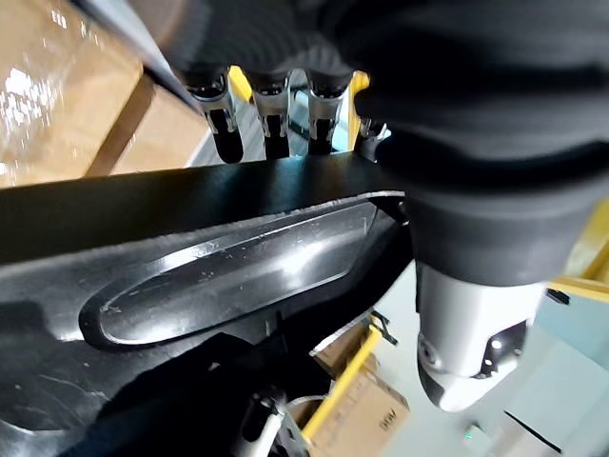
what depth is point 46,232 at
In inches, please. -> approx. 2.8 inches
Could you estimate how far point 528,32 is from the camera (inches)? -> approx. 1.5 inches
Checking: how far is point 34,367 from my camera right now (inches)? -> approx. 3.6 inches
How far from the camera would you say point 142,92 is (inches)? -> approx. 15.0 inches
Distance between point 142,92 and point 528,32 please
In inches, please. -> approx. 18.0 inches
